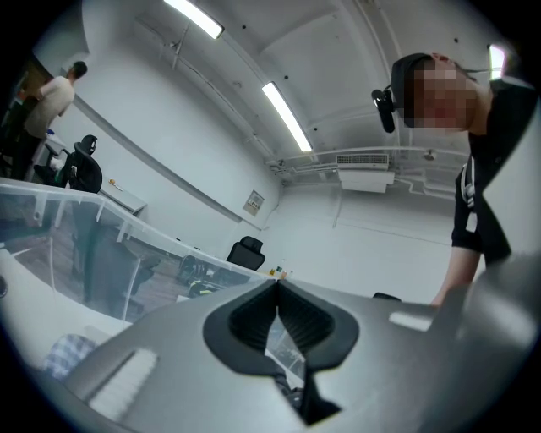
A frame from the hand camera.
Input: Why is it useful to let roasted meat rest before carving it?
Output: Resting lets the juices settle back into the meat so fewer run out when it's carved.
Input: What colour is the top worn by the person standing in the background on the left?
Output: White or cream
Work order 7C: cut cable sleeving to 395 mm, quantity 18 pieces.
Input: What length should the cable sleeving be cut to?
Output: The cable sleeving should be cut to 395 mm.
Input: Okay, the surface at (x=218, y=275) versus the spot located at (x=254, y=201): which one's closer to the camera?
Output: the surface at (x=218, y=275)
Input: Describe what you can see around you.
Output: I'm looking across a white-walled room with long ceiling lights and some dark office chairs. A person in dark clothing with a device strapped to their head leans in on the right, and another person stands in the far left background. A clear plastic container wall and a smooth grey surface are close to my gripper.
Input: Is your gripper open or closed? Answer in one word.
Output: Open
